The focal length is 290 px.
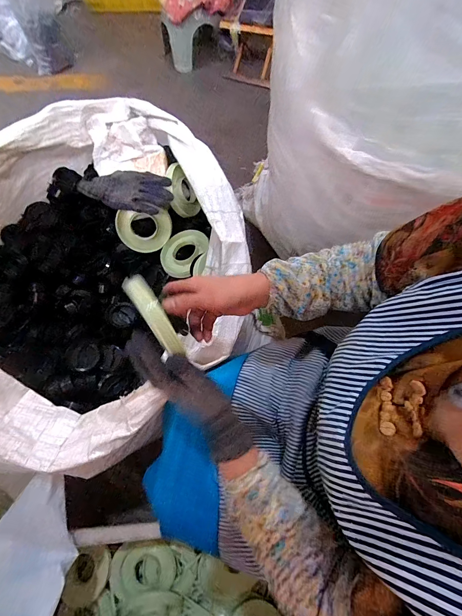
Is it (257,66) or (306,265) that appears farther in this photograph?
(257,66)

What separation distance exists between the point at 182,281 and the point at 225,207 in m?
0.285

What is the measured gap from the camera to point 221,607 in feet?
2.237

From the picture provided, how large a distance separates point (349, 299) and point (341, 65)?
1.059 ft

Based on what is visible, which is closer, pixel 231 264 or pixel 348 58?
pixel 348 58

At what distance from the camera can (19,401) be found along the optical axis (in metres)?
0.522

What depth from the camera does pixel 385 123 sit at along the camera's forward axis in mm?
383

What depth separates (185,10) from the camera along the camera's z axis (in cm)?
165.2

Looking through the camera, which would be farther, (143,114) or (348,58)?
(143,114)

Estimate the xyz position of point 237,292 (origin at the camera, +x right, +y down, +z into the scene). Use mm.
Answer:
(9, -21, 372)

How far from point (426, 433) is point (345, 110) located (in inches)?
16.37

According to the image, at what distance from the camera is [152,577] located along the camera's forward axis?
2.257ft

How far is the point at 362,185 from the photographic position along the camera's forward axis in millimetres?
466

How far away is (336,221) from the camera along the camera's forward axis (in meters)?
0.577

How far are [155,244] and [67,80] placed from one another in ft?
6.004

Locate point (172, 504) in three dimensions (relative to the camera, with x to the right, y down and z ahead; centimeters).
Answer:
(-9.6, 31.9, 47.0)

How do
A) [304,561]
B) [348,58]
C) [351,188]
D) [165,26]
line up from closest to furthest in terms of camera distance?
[304,561], [348,58], [351,188], [165,26]

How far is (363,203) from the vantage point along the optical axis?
0.494 m

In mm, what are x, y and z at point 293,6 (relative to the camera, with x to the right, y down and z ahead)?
(91, -439, 420)

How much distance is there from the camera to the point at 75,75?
1809 mm

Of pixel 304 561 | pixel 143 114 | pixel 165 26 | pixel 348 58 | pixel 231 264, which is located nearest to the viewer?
pixel 304 561

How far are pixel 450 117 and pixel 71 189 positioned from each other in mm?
819

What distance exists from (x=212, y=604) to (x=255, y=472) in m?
0.629
